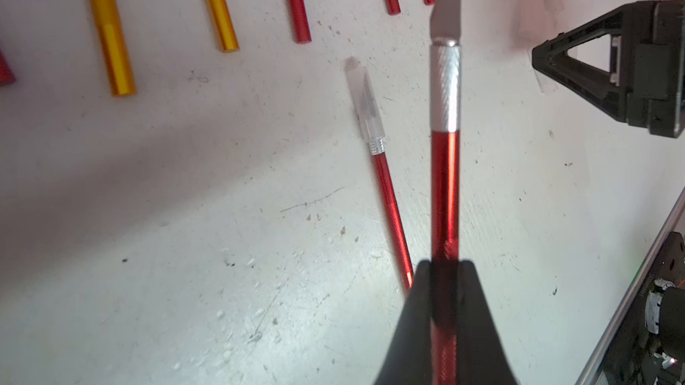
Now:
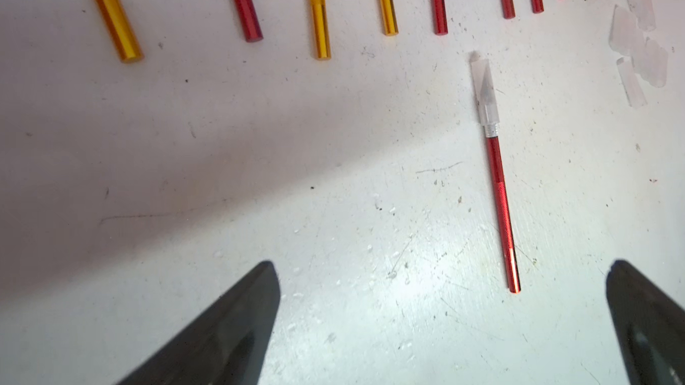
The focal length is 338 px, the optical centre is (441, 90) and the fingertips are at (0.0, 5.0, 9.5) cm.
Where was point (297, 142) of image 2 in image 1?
[93, 207]
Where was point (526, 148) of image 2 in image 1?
[424, 157]
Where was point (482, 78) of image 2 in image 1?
[361, 88]
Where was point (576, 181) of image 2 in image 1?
[485, 181]
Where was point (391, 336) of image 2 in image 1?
out of view
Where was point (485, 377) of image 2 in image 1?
out of view
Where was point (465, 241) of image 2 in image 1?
[353, 275]
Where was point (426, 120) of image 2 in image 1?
[290, 147]
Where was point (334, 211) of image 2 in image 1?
[163, 281]
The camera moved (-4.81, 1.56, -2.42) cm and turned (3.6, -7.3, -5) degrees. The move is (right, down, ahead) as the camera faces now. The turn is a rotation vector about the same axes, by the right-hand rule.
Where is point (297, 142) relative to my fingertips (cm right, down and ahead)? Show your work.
Same point in image 1: (93, 207)
Lens distortion: small
Without the rotation = (93, 207) rotated by (-3.6, 7.3, 5) degrees = (158, 190)
Disparity in x = 158 - 297 = -139 px
Pixels from centre = 158 - 441 = -283 px
Depth = (focal length × move right - pixels from centre × move ahead) / disparity = (338 × (-4.81) - (-283) × (-2.42)) / (-139) = (-1625.78 - 684.86) / (-139) = -2310.64 / (-139) = 16.6 cm
Right of the camera ≈ -7.1 cm
Down from the camera ≈ 2.4 cm
Offset = (right, down, depth) - fingertips = (-7.1, 2.4, 16.6) - (0.0, 5.0, 9.5) = (-7.1, -2.6, 7.1) cm
If I closed now, would that point be between the fingertips? no
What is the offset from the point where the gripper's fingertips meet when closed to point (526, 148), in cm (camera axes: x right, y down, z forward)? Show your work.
Same point in image 1: (424, 157)
Lens distortion: small
Without the rotation = (424, 157) rotated by (-3.6, 7.3, 5) degrees = (460, 180)
Disparity in x = 460 - 526 = -66 px
Pixels from centre = 460 - 441 = 19 px
Depth = (focal length × move right - pixels from centre × move ahead) / disparity = (338 × (-4.81) - 19 × (-2.42)) / (-66) = (-1625.78 - (-45.98)) / (-66) = -1579.8 / (-66) = 23.9 cm
Right of the camera ≈ 6.0 cm
Down from the camera ≈ 3.8 cm
Offset = (right, down, depth) - fingertips = (6.0, 3.8, 23.9) - (0.0, 5.0, 9.5) = (6.0, -1.2, 14.4) cm
If I closed now, would that point be between the fingertips? no
